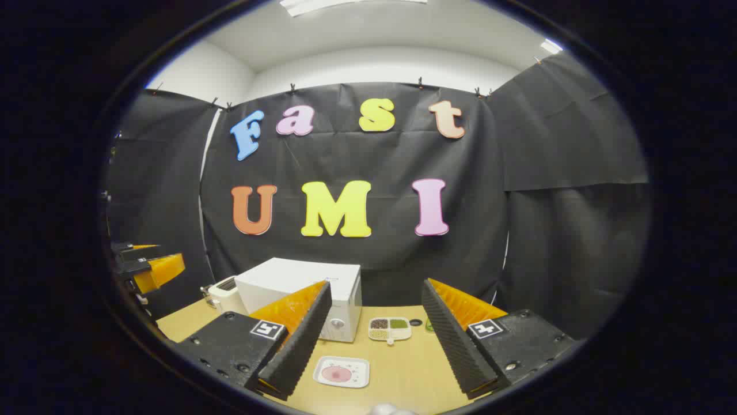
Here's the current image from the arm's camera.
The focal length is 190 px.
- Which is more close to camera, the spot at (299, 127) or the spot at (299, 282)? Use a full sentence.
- Looking at the spot at (299, 127) and the spot at (299, 282), what sits nearer the lens is the spot at (299, 282).
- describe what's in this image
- A fisheye view of two black and orange gripper fingers over a wooden table with a white box-like object, a divided tray and a white tray holding something pink, in front of a black curtain with colourful letters spelling "Fast UMI".
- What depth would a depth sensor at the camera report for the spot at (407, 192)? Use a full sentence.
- In this image, the depth of the spot at (407, 192) is roughly 898 mm.
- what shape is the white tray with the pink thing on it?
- Rectangular with rounded corners
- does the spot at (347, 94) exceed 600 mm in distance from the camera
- yes
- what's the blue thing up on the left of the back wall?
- A letter F
